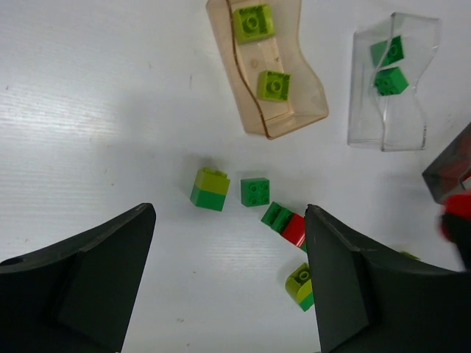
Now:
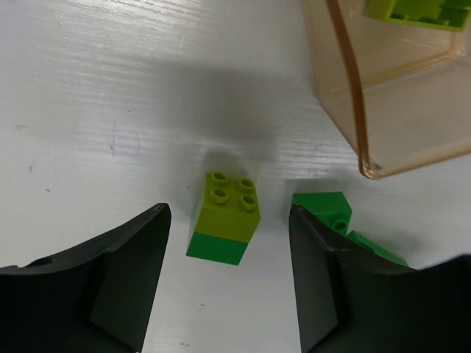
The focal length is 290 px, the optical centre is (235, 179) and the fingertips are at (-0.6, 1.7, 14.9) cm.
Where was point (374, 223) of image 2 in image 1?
[282, 196]
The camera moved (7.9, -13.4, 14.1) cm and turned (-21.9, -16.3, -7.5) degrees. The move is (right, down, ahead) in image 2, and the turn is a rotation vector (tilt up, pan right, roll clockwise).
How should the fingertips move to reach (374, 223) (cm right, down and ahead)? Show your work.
In image 1: (282, 196)
Lens distortion: small
Without the rotation = (282, 196) rotated by (21.9, 16.3, 7.5) degrees = (384, 91)
Parallax in y = 91 - 223 = -132 px
Pixels from centre = 91 - 179 = -88 px
Depth = (focal length · move down - pixels from centre · move ahead) / parallax = (290 · (-13.4) - (-88) · 14.1) / (-132) = (-3886 - (-1240.8)) / (-132) = -2645.2 / (-132) = 20.0 cm
Right of the camera = (x - centre x) · depth / focal length = (374 - 235) · 20.0 / 290 = 9.6 cm
Down from the camera = (y - centre y) · depth / focal length = (223 - 179) · 20.0 / 290 = 3.0 cm
From the fingertips = (right, down, depth) - fingertips = (9.6, 3.0, 20.0) - (-0.6, 1.7, 14.9) = (10.2, 1.3, 5.1) cm
Would the fingertips close on that exact spot? no
